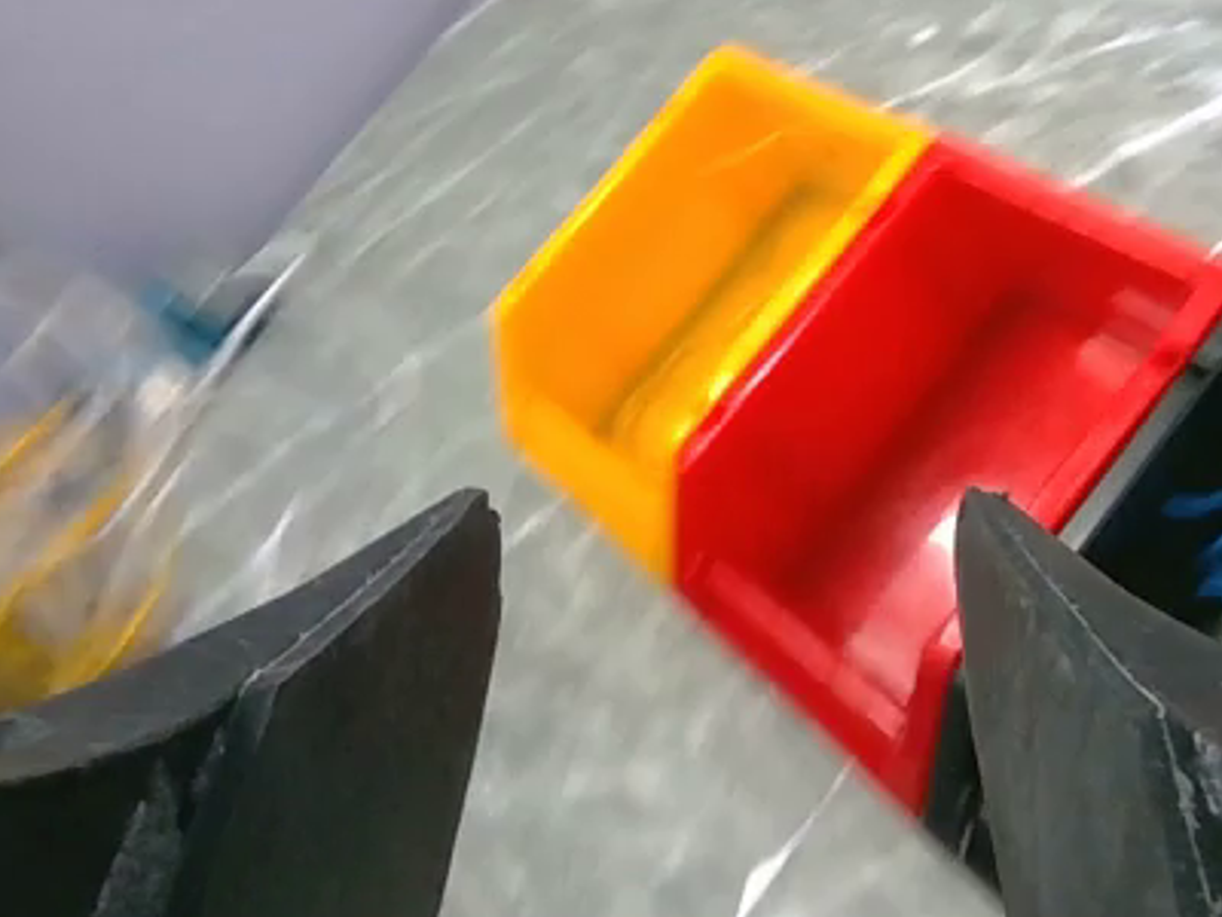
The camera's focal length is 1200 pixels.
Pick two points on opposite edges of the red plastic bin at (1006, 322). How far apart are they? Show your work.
Physical size ≈ 17.9 cm
Opposite edges: (773, 678), (1069, 189)
Apparent size = √((1069 − 773)² + (678 − 189)²) = 572 px
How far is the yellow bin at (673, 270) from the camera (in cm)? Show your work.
Physical size ≈ 18.1 cm
Opposite edges: (556, 484), (798, 76)
Apparent size = √((798 − 556)² + (484 − 76)²) = 474 px
Distance = focal length × physical size ÷ apparent size = 1200 × 18.1 ÷ 474 = 45.8 cm
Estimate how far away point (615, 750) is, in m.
0.441
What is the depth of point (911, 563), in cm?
42.1
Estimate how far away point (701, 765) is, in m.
0.422
